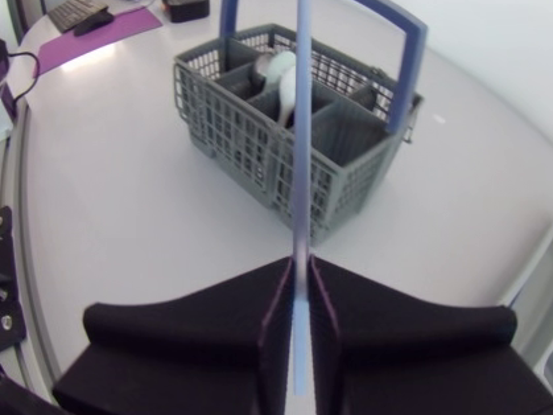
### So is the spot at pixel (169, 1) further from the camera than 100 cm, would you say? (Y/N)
N.

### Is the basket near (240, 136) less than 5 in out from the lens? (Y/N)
N.

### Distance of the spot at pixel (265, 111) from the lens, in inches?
~10.5 in.

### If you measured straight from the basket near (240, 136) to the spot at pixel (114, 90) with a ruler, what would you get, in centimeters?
~32.9 cm.

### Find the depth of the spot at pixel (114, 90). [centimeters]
~43.3 cm.

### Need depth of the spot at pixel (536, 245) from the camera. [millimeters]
~298 mm.

